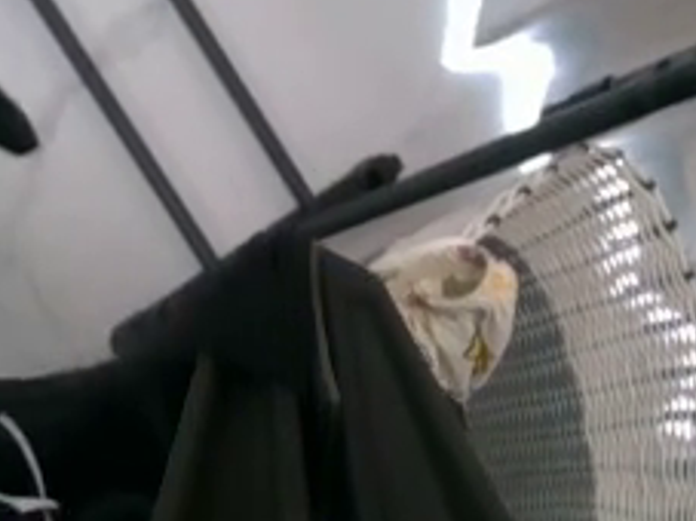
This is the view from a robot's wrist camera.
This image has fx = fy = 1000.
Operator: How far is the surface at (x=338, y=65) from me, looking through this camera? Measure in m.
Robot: 1.188
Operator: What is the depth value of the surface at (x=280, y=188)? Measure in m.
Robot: 1.115
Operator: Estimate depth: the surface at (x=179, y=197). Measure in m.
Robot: 1.046
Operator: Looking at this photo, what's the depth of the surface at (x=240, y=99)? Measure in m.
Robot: 1.107
